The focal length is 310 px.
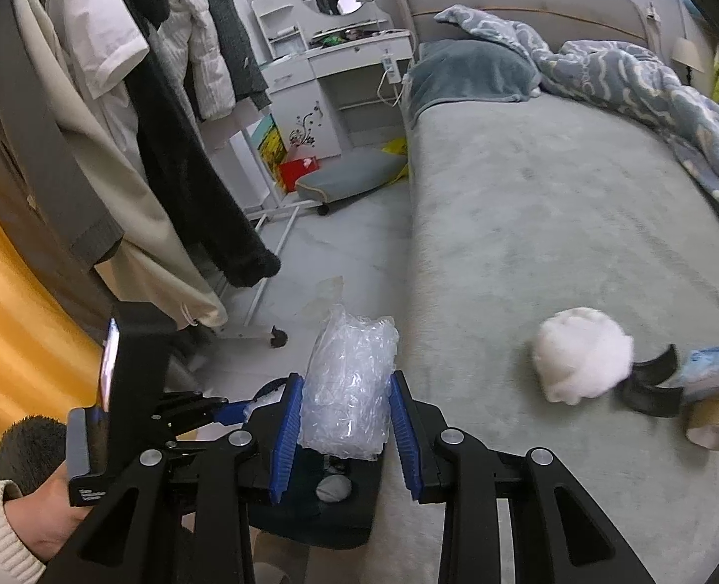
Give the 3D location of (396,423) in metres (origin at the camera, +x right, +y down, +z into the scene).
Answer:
(0.012, 0.043, 0.093)

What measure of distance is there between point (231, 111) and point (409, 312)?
87.3 cm

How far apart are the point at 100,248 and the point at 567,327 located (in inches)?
19.22

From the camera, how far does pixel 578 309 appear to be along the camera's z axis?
175 mm

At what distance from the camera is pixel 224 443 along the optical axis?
6.8 centimetres

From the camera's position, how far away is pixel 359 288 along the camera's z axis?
2.941ft

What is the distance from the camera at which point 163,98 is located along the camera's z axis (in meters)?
0.34

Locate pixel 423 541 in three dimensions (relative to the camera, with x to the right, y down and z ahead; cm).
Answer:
(4.0, 14.6, 13.2)

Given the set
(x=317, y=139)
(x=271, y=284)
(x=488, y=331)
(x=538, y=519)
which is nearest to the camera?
(x=538, y=519)

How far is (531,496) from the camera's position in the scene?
0.169 ft

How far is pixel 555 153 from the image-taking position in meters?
0.38

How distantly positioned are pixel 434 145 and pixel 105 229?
1.802 ft

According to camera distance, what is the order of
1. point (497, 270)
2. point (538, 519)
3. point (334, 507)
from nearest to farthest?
1. point (538, 519)
2. point (497, 270)
3. point (334, 507)

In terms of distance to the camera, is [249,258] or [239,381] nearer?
[249,258]

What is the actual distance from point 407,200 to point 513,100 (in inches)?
23.96

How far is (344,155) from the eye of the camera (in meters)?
1.54

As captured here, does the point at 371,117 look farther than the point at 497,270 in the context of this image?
Yes

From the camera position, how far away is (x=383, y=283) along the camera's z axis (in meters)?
0.89

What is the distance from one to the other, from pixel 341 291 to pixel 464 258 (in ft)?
2.12

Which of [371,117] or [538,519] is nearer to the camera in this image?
[538,519]

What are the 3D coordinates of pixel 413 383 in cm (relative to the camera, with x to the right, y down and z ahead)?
(4.2, 7.1, 22.8)

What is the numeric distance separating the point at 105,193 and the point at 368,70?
147.4 centimetres

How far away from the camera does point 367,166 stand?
49.03 inches
